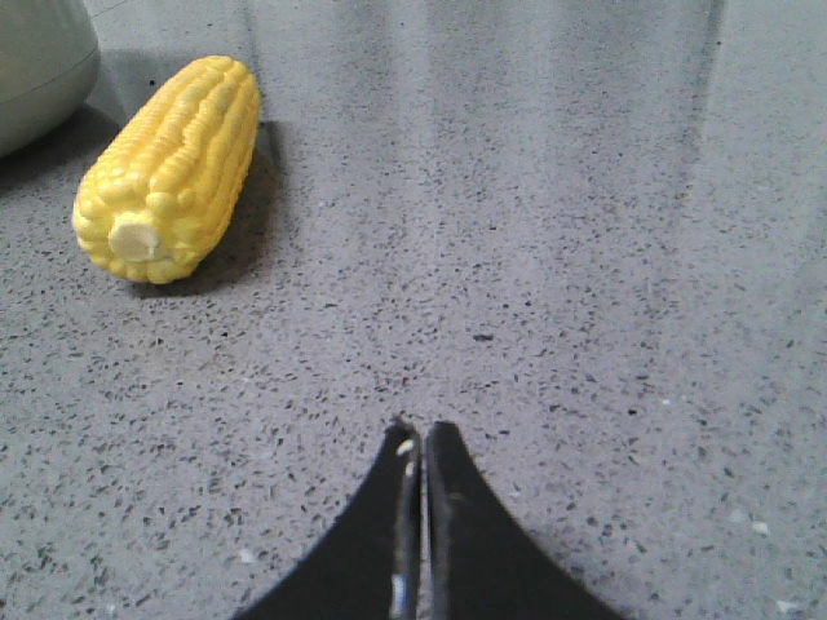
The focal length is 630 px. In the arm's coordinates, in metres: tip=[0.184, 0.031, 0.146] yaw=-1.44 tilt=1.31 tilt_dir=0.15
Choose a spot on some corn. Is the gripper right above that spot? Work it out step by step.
Corn: pixel (169, 169)
Spot straight below the gripper: (435, 581)
Error right in the picture ≈ -0.080 m
Error up in the picture ≈ 0.120 m
Picture right, in the arm's axes = (cos(yaw), sin(yaw)) = (cos(-1.44), sin(-1.44)) = (0.130, -0.991)
Picture up, in the arm's axes = (-sin(yaw), cos(yaw)) = (0.991, 0.130)
Move = error right * picture right + error up * picture up = -0.080 * (0.130, -0.991) + 0.120 * (0.991, 0.130) = (0.109, 0.095) m
New position = tip + move = (0.184, 0.031) + (0.109, 0.095) = (0.293, 0.126) m
Distance to move = sqrt(0.109^2 + 0.095^2) = 0.145 m
Lined up (within 0.02 m)? 0.145 >= 0.02, so no
